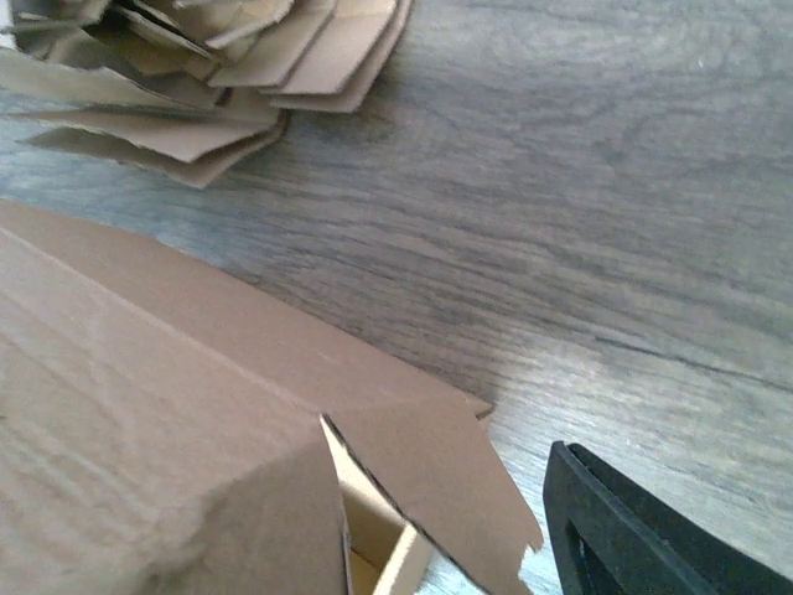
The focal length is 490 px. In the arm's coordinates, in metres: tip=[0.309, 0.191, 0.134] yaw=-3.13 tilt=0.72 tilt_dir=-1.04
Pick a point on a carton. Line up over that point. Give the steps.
Carton: pixel (221, 65)
Where the gripper would land: (517, 423)
Error right in the picture: about -0.152 m
Error up in the picture: about 0.194 m
Picture right, in the arm's axes = (cos(yaw), sin(yaw)) = (cos(-3.13), sin(-3.13)) = (-1.000, -0.012)
Picture up, in the arm's axes = (-sin(yaw), cos(yaw)) = (0.012, -1.000)
Move = error right * picture right + error up * picture up = -0.152 * (-1.000, -0.012) + 0.194 * (0.012, -1.000) = (0.154, -0.192) m
Target = tip + move = (0.309, 0.191) + (0.154, -0.192) = (0.463, -0.001) m
Distance to move = sqrt(0.154^2 + (-0.192)^2) = 0.246 m
Lined up to begin with (within 0.02 m)? 0.246 >= 0.02, so no
